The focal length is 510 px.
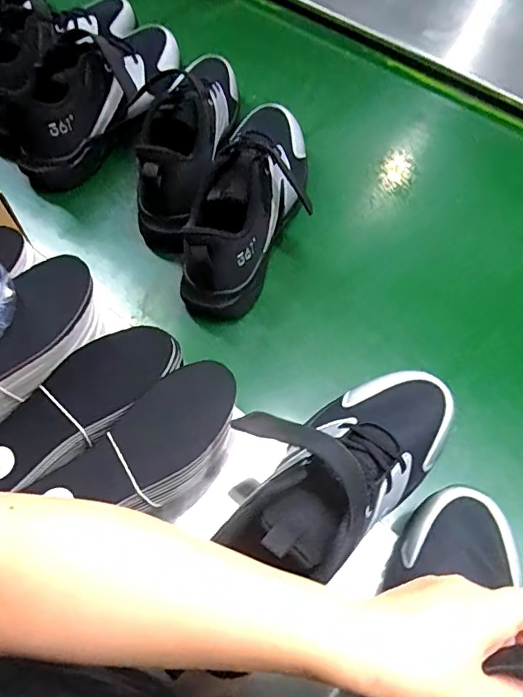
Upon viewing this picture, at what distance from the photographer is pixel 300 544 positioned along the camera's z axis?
32.0cm

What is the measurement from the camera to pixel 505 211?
24.64 inches

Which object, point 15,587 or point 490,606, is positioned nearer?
point 15,587

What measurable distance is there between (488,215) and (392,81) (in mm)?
260

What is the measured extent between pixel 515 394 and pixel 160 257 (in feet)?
1.354

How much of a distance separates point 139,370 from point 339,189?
1.182 feet

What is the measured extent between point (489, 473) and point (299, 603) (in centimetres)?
30.4

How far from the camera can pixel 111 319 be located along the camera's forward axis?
0.522 m

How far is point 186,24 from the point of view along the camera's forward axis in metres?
0.797

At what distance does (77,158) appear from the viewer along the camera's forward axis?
2.036ft

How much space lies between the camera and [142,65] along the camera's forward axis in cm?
65.5

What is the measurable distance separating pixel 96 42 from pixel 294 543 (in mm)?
605

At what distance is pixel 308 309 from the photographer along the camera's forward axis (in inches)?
21.97

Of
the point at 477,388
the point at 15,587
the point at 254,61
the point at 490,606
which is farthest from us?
the point at 254,61

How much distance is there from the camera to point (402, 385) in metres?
0.441

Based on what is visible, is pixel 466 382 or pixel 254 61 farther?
pixel 254 61

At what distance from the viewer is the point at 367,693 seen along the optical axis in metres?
0.234

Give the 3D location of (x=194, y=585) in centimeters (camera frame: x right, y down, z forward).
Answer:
(-3.1, 11.0, 23.6)

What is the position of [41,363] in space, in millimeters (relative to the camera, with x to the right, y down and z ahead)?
(-184, 13, 427)

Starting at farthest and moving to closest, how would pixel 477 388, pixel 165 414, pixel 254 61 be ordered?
pixel 254 61
pixel 477 388
pixel 165 414

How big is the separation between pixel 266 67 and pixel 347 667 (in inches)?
29.45

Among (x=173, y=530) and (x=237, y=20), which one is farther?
(x=237, y=20)

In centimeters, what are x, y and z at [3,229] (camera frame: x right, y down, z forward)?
(-24.1, -11.1, 47.6)
